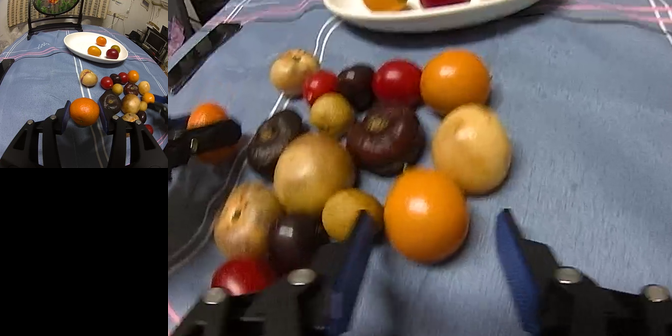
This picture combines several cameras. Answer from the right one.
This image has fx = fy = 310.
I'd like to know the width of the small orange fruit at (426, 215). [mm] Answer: 34
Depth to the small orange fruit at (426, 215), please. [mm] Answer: 112
